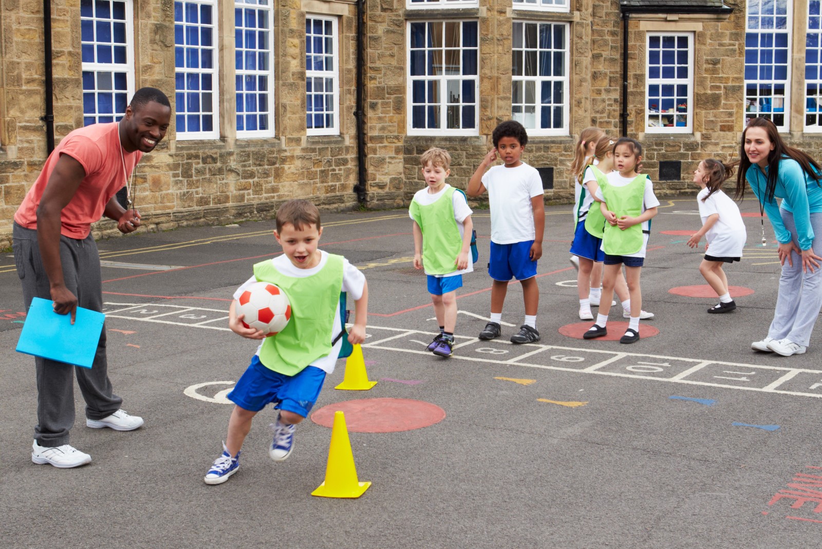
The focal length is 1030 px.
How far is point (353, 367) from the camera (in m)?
7.176
